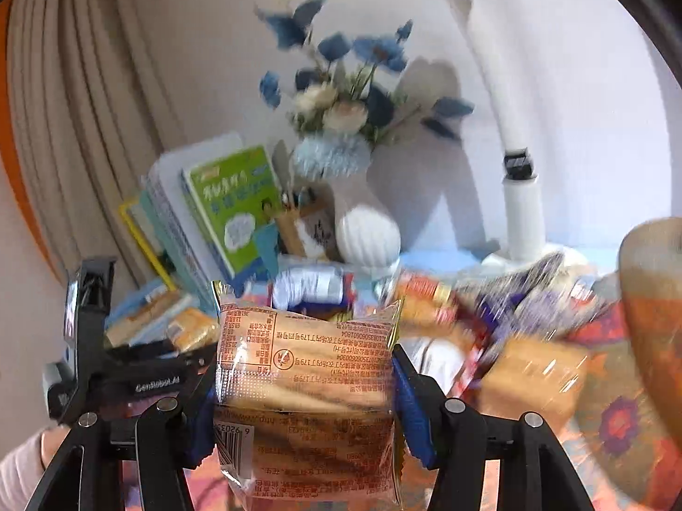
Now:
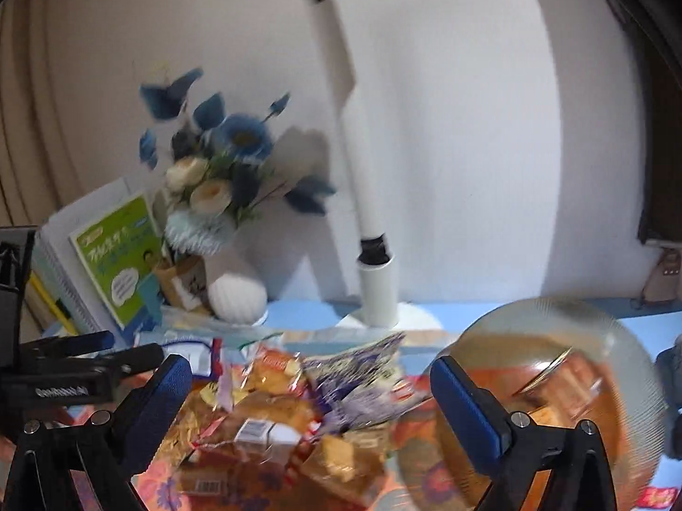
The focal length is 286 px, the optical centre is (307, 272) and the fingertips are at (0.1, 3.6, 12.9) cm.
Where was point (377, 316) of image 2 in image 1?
[524, 246]
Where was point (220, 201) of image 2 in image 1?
[356, 117]
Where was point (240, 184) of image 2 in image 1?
[375, 105]
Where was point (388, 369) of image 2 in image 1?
[562, 271]
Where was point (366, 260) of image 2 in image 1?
[512, 178]
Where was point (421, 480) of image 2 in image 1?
[598, 425]
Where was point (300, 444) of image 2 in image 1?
[465, 365]
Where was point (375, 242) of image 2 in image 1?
[519, 158]
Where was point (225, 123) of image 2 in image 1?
[353, 48]
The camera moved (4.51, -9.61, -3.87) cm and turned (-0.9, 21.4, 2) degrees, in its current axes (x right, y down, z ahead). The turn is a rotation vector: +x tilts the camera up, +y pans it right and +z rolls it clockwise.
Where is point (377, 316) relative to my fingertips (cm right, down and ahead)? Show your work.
Match in image 1: (524, 246)
Lens distortion: too large to triangulate
Depth by eye ~ 36.3 cm
Right of the camera ~ 9.0 cm
Down from the camera ~ 5.7 cm
From the fingertips = (right, down, depth) - fingertips = (9.0, 5.7, 36.3) - (0.1, 3.6, 12.9) = (8.9, 2.1, 23.4) cm
If I closed now, would that point be between the fingertips? no
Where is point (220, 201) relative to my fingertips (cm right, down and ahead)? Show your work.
Match in image 1: (356, 117)
Lens distortion: too large to triangulate
Depth by eye ~ 32.7 cm
Right of the camera ~ -10.5 cm
Down from the camera ~ -8.6 cm
From the fingertips = (right, down, depth) - fingertips = (-10.5, -8.6, 32.7) - (0.1, 3.6, 12.9) = (-10.6, -12.2, 19.8) cm
If I closed now, would that point be between the fingertips? no
